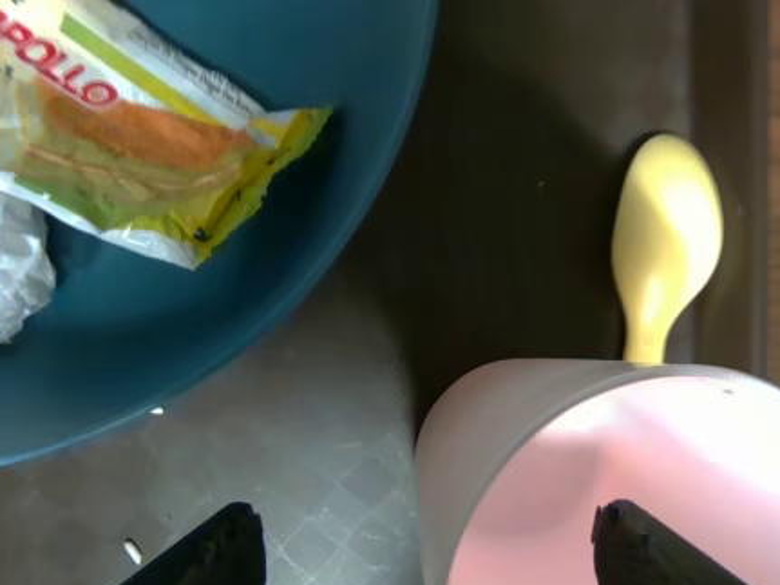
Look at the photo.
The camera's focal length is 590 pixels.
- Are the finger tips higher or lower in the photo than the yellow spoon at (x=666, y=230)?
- lower
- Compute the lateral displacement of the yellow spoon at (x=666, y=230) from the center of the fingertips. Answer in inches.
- 2.8 in right
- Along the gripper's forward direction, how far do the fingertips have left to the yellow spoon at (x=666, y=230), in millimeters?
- ~93 mm
